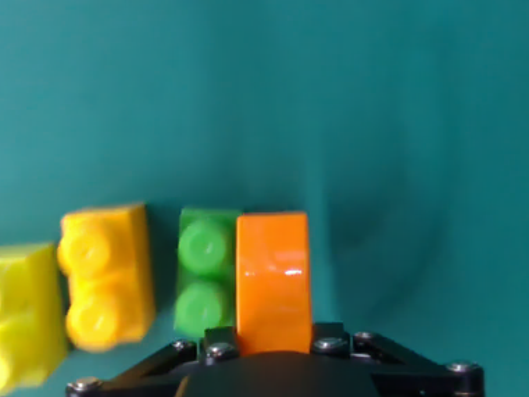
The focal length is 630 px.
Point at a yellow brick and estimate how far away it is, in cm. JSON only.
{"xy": [104, 242], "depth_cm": 28.0}
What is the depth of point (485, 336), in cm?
34.4
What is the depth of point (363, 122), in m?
0.332
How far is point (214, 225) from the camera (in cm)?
30.0
